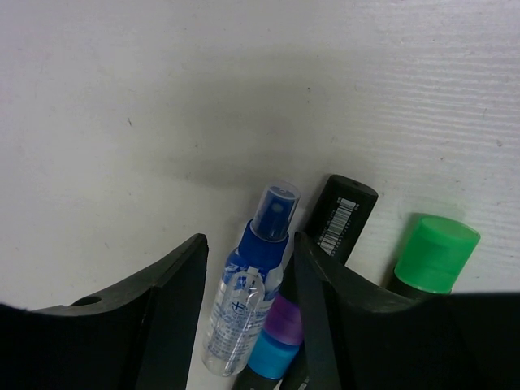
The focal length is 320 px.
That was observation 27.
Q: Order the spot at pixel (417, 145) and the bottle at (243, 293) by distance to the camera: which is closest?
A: The spot at pixel (417, 145).
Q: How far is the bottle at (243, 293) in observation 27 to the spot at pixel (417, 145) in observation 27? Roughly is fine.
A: 11 centimetres.
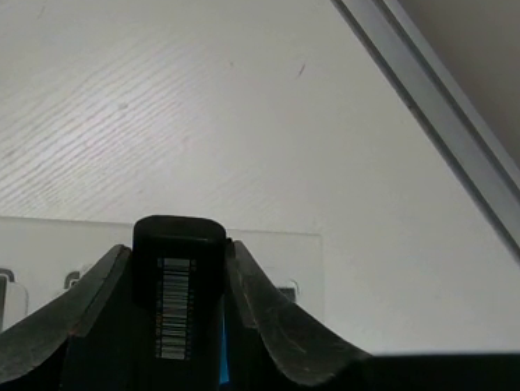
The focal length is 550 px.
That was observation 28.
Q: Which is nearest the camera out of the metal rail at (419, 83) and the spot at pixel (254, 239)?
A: The spot at pixel (254, 239).
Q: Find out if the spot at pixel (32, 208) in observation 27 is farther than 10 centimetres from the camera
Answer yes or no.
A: Yes.
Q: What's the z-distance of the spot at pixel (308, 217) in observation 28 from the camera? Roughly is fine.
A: 34 centimetres.
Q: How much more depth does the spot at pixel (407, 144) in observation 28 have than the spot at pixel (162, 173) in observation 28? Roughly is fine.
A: 6 centimetres.
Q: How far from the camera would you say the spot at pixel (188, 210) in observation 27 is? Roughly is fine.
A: 19 centimetres.
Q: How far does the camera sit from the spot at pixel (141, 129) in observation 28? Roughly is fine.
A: 31 centimetres.
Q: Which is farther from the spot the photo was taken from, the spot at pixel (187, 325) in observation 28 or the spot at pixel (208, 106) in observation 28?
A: The spot at pixel (208, 106) in observation 28.
